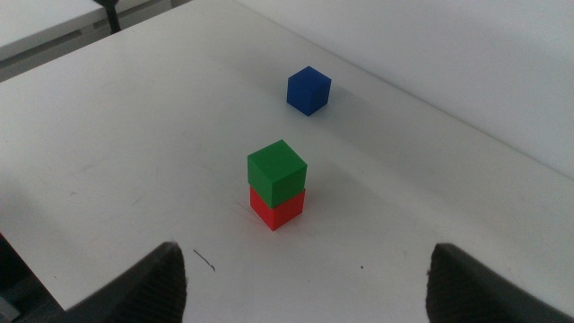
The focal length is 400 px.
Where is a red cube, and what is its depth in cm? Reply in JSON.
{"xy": [277, 210], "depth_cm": 48.8}
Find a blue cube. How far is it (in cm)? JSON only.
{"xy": [308, 91], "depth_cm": 63.6}
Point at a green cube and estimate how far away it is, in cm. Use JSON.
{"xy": [277, 169], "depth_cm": 45.4}
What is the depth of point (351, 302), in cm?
45.9
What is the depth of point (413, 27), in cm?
66.7
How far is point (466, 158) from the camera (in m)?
0.633
